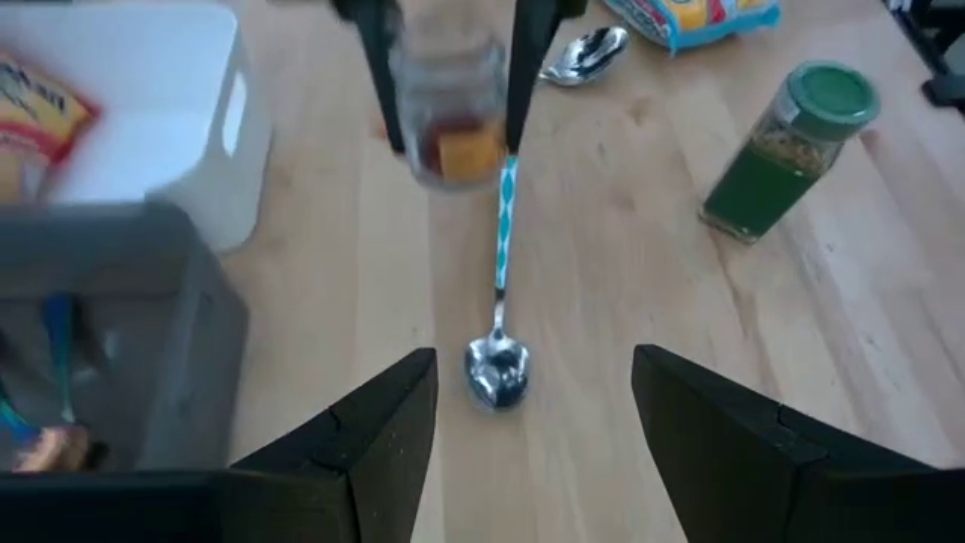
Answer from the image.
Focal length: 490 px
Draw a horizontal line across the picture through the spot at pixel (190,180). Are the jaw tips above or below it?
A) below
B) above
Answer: A)
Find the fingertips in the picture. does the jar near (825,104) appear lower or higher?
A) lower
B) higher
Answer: B)
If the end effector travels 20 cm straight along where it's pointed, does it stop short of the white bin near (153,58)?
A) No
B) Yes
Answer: B)
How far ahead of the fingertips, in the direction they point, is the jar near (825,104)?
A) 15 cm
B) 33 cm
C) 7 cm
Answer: A)
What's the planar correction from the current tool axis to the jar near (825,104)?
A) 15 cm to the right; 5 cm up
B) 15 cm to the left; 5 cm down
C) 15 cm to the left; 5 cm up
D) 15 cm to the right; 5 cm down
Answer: A)
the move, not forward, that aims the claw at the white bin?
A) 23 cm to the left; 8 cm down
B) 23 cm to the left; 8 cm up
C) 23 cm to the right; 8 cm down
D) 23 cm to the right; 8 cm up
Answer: B)
